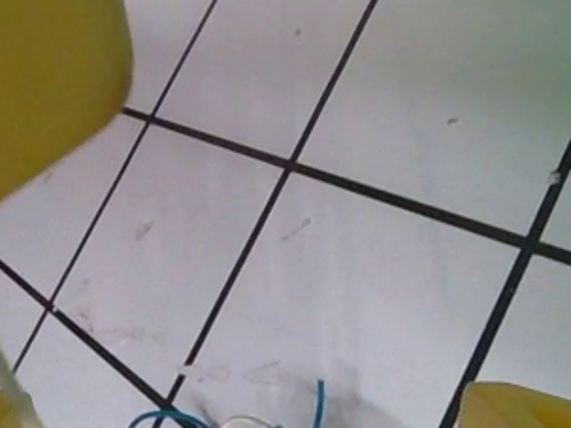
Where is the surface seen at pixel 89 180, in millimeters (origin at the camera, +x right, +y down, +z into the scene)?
(-98, -17, 365)

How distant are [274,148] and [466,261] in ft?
0.32

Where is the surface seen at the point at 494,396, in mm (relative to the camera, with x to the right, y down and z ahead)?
(23, 20, 87)

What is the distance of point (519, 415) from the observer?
0.272ft

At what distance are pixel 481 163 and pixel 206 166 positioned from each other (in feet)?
0.40

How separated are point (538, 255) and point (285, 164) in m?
0.11

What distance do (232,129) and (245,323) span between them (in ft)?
0.29

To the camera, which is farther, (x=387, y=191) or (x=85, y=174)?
(x=85, y=174)

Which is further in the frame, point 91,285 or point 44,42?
point 91,285

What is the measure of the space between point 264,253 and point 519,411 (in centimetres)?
19.4

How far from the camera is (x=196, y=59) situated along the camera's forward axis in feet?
1.14

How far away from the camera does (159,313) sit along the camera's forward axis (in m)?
0.30

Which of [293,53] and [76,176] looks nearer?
[293,53]

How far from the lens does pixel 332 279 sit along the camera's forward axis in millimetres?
252

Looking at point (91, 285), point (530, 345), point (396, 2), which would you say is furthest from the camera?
point (91, 285)

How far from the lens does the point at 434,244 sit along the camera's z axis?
0.23m

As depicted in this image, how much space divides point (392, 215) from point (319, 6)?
0.360 feet

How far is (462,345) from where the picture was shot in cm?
21.6

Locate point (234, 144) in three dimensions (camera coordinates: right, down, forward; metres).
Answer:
(-0.022, -0.029, 0.309)

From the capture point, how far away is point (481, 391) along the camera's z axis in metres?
0.09

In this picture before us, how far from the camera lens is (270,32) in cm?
32.4

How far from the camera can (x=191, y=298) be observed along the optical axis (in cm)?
28.9

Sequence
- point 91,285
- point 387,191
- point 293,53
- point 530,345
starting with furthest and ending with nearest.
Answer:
point 91,285 → point 293,53 → point 387,191 → point 530,345
